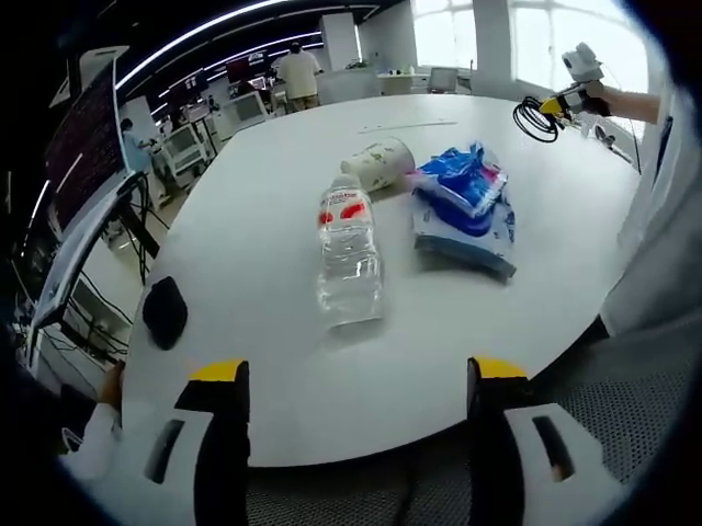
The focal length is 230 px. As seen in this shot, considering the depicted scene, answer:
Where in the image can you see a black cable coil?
(534,117)

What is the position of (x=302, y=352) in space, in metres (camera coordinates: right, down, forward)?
(-0.046, 0.075, 0.174)

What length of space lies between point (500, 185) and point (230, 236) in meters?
0.386

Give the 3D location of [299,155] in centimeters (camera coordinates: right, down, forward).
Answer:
(-13.0, -23.2, 46.1)

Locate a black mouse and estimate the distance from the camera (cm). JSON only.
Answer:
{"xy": [165, 311], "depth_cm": 19.6}

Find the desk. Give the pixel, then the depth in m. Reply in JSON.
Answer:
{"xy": [252, 219], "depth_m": 0.312}

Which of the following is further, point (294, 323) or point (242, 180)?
point (242, 180)

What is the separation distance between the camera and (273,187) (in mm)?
368

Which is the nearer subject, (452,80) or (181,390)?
(181,390)

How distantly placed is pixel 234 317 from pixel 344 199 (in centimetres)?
15.9

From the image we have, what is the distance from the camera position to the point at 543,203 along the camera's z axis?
26.2cm

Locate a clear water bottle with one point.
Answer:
[349, 256]

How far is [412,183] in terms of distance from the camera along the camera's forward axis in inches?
10.15

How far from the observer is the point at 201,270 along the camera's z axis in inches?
10.10

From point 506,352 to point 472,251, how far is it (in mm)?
97

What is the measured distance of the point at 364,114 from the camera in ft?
2.168

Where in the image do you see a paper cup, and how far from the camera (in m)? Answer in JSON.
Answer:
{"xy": [376, 167], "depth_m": 0.273}

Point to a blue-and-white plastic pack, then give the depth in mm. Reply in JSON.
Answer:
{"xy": [465, 210], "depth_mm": 229}

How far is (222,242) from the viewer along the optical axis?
287 mm

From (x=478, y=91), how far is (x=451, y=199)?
1685 millimetres

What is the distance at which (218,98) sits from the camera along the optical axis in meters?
2.220

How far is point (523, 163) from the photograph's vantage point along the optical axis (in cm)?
34.9

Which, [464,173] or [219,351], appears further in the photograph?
[464,173]
